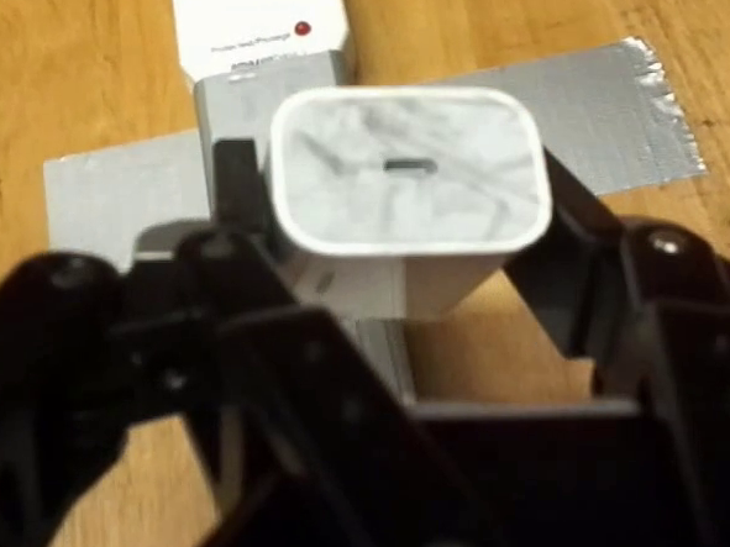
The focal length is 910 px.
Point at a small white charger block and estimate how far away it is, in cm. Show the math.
Pixel: (408, 171)
Edge pixels: (272, 202), (550, 202)
Size in pixels = 550 - 272 = 278 px
Real size ~ 4.2 cm
Depth = focal length * real size / size in pixels = 910 * 4.2 / 278 = 13.7 cm
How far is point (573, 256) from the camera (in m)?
0.14
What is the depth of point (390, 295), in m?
0.15
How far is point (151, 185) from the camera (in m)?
0.28
